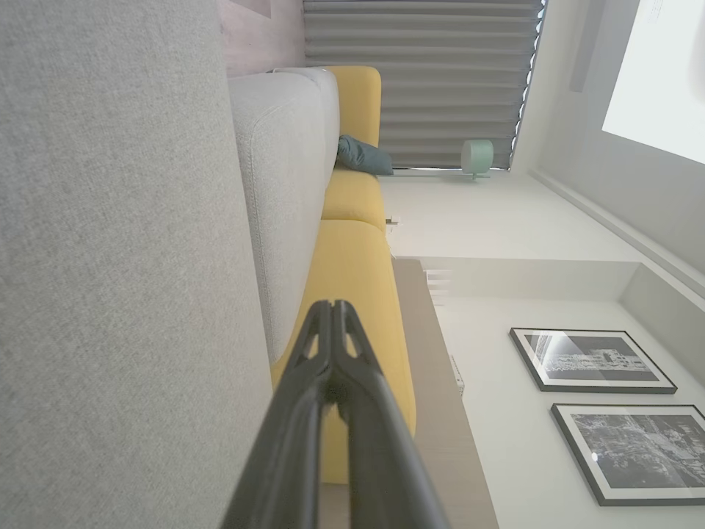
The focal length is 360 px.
the spot at pixel (549, 210) vs the spot at pixel (596, 509) depth delta (mm): 1706
depth at the spot at pixel (241, 260) (mm): 383
the spot at pixel (167, 220) range from camera (mm): 222
farther of the spot at pixel (543, 318) and the spot at pixel (507, 45): spot at pixel (507, 45)
distance camera to the spot at pixel (142, 101) (mm): 200
Distance (the spot at pixel (543, 318), the spot at pixel (549, 210)) (mm): 1142
